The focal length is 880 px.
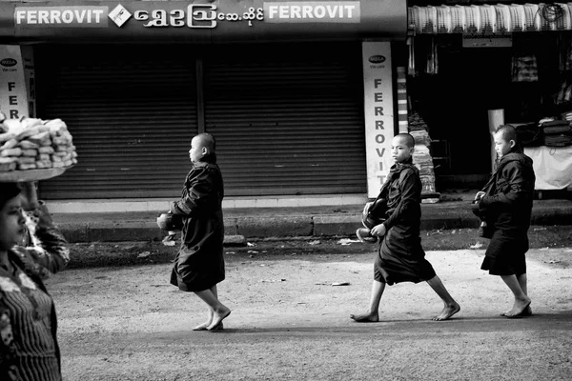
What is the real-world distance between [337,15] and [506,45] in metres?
3.20

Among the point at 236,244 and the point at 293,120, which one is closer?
the point at 236,244

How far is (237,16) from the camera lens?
43.7 ft

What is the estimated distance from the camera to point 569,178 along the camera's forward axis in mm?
14133

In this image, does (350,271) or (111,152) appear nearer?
(350,271)

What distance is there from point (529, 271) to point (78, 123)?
814 centimetres

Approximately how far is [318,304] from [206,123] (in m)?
6.97

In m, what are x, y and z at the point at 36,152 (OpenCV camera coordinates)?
(-0.86, -0.13, 3.04)

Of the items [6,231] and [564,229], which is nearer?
[6,231]

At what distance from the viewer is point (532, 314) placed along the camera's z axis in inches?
292

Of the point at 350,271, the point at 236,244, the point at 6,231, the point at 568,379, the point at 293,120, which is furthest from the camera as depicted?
the point at 293,120

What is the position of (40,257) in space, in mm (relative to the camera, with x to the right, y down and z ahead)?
(-947, 259, 3387)

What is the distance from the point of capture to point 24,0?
13.6 m

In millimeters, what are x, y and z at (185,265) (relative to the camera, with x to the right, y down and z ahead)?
(-794, 591, 6938)

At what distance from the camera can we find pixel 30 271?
321cm

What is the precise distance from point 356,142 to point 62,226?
501 cm

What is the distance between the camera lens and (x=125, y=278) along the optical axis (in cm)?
977

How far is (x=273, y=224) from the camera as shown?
1291cm

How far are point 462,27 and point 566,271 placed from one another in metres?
5.34

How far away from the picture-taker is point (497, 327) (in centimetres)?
694

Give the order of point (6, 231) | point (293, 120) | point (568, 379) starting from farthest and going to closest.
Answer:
point (293, 120) → point (568, 379) → point (6, 231)

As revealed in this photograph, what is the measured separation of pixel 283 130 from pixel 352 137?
1.16 metres

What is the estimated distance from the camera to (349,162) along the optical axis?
582 inches
